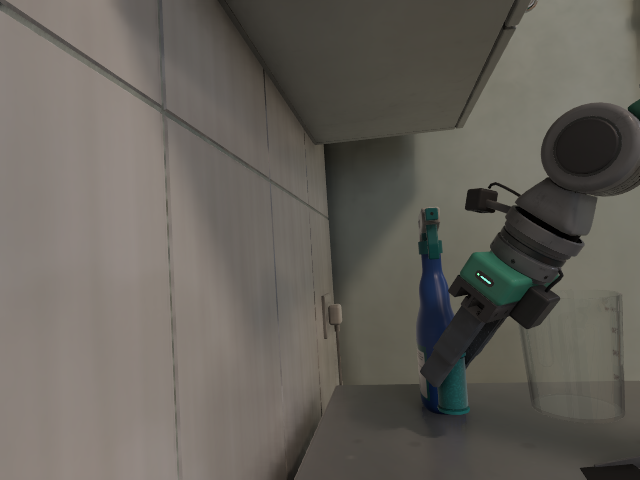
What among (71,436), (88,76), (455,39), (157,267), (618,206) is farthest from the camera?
(618,206)

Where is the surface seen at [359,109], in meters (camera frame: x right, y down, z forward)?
(0.064, -0.212, 0.676)

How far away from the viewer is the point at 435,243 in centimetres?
54.6

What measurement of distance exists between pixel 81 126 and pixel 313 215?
60.4 cm

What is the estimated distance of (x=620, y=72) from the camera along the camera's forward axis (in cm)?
89.9

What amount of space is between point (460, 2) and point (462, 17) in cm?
2.8

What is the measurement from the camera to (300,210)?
67.9 cm

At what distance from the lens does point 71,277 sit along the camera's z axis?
18.5cm

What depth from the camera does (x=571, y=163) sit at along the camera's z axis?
33.6 cm

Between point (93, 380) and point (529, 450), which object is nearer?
point (93, 380)

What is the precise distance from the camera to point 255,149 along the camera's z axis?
1.523 feet

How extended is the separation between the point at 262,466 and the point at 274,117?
41.5 cm

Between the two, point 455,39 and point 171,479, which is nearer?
point 171,479

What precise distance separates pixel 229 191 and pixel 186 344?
151 mm

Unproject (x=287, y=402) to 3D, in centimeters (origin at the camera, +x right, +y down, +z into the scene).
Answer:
(-4.0, 20.2, 51.8)

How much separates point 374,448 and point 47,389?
0.370 metres

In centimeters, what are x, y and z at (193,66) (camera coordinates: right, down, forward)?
(-9.8, -13.5, 32.3)

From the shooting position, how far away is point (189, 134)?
0.307 metres

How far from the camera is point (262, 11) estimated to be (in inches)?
15.82

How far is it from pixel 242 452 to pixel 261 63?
16.67 inches

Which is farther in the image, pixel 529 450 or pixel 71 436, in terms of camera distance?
pixel 529 450

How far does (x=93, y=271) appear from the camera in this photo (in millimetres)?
198

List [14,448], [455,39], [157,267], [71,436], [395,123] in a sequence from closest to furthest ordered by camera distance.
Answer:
1. [14,448]
2. [71,436]
3. [157,267]
4. [455,39]
5. [395,123]
